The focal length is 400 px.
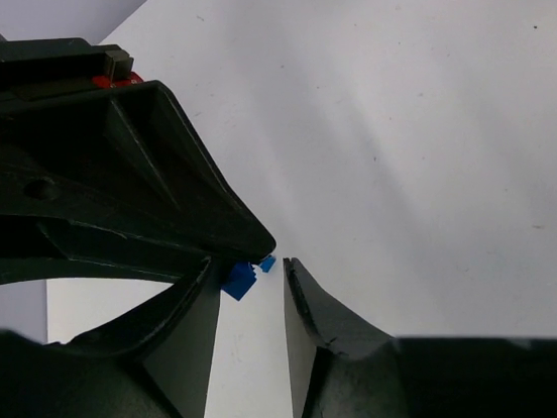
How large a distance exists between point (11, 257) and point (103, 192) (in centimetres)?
3.6

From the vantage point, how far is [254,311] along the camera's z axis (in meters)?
0.382

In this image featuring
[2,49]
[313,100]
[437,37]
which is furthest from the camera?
[313,100]

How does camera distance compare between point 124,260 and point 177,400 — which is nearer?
point 177,400

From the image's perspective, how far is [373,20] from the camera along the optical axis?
1.316 feet

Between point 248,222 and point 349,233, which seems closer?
point 248,222

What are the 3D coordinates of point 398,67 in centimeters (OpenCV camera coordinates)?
(11.1, -13.2, 37.4)

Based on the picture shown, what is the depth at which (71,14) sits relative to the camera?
2.132ft

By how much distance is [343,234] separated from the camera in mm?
357

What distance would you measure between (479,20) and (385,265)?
22.6 cm

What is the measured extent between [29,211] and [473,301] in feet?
0.953

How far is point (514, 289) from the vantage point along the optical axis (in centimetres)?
28.2

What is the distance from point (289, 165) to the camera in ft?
1.334

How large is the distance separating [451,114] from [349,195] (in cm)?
10.8

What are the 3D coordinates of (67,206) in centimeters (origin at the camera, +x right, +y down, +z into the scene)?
(-6.2, -0.1, 11.4)

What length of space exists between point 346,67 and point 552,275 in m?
0.258

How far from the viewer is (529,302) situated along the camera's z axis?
0.276 m

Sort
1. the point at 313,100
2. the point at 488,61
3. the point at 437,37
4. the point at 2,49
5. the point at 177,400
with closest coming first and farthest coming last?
the point at 177,400
the point at 2,49
the point at 488,61
the point at 437,37
the point at 313,100

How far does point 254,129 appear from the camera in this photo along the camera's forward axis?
0.442 m

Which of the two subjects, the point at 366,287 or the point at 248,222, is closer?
the point at 248,222

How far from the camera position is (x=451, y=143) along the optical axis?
0.331 m

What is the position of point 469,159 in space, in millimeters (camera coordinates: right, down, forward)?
(153, -40, 320)

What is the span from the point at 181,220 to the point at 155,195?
1.3cm
